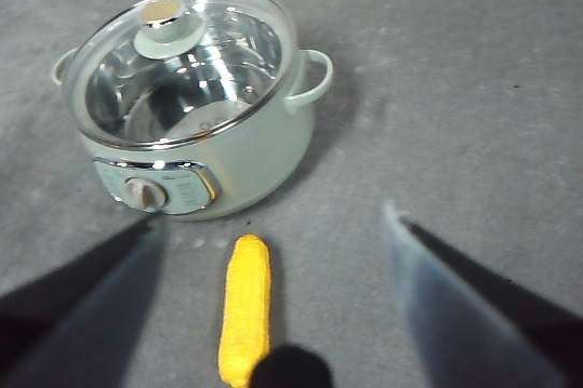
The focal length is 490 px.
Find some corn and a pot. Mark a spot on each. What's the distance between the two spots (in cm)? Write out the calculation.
Corn: pixel (244, 307), depth ~ 40.9 cm
Pot: pixel (244, 156), depth ~ 44.1 cm
Difference across the image ~ 12.5 cm
Depth difference = 44.1 - 40.9 = 3.2 cm
Distance = sqrt(difference across the image**2 + depth difference**2) = sqrt(12.5**2 + 3.2**2) = 12.9 cm
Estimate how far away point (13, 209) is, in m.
0.568
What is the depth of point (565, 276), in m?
0.417
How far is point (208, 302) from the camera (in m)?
0.457
